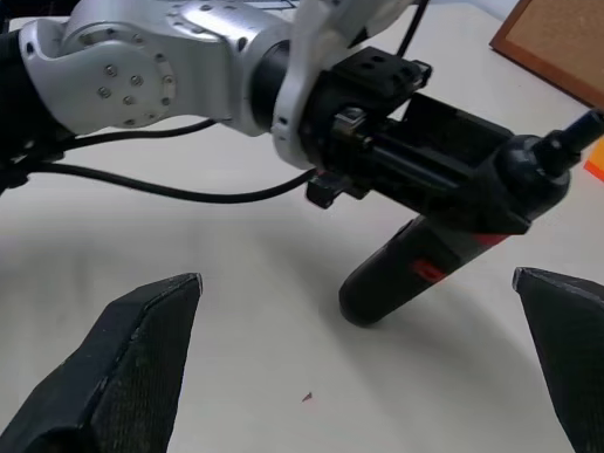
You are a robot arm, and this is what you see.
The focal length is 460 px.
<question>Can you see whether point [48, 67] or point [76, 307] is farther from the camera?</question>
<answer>point [76, 307]</answer>
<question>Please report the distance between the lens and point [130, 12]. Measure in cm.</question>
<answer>21.1</answer>
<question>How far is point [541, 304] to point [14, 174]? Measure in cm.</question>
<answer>25.2</answer>
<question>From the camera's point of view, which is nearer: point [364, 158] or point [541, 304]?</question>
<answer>point [541, 304]</answer>
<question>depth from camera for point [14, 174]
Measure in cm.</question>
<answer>24.1</answer>
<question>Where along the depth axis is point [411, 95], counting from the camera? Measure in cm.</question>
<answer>20.9</answer>
